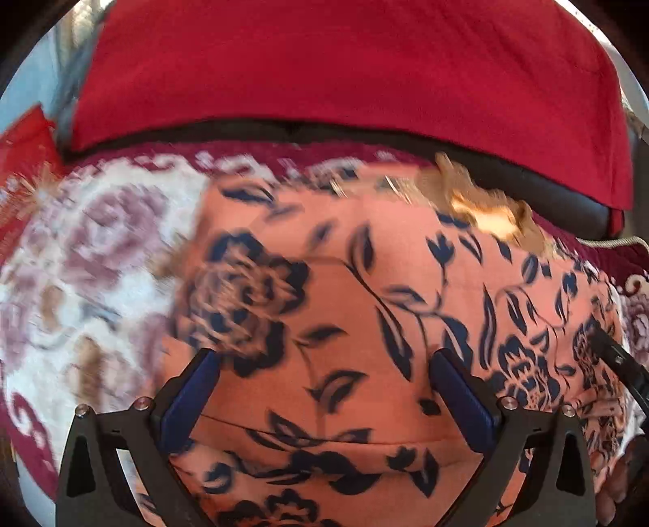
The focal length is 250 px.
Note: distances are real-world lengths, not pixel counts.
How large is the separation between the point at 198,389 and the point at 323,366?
0.203 feet

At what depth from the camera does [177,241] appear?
21.4 cm

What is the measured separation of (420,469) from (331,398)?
0.207 ft

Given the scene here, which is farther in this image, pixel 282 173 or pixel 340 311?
pixel 282 173

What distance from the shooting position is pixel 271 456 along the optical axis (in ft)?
0.335

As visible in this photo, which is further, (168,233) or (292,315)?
(168,233)

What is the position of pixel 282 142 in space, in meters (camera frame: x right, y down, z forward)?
(-0.060, -0.202, 0.329)

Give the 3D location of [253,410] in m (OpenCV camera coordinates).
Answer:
(-0.035, 0.067, 0.111)

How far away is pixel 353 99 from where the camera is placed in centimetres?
27.2

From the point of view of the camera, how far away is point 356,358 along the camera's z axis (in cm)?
12.2

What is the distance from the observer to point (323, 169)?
252 mm

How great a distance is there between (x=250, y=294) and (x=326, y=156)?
214 millimetres

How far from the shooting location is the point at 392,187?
211 millimetres

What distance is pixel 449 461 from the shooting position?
9.2cm

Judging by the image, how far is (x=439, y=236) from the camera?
155 mm

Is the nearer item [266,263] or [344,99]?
[266,263]

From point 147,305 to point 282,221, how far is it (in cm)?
14.4
